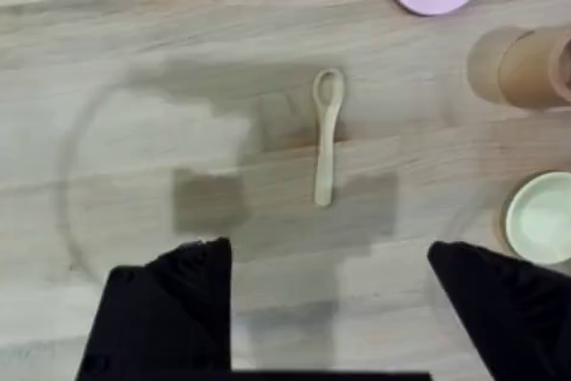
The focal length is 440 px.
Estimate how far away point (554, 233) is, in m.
0.38
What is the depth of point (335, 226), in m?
0.38
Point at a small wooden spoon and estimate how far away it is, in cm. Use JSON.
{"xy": [325, 133], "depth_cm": 36.2}
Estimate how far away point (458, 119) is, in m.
0.36
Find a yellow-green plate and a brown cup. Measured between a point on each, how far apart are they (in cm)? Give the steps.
Yellow-green plate: pixel (552, 217), depth ≈ 37.8 cm
Brown cup: pixel (548, 66), depth ≈ 30.2 cm
Gap in the image plane ≈ 11.8 cm
Depth gap = 37.8 - 30.2 = 7.6 cm
Distance = √(gap in the image plane² + depth gap²) = √(11.8² + 7.6²) = 14.0 cm
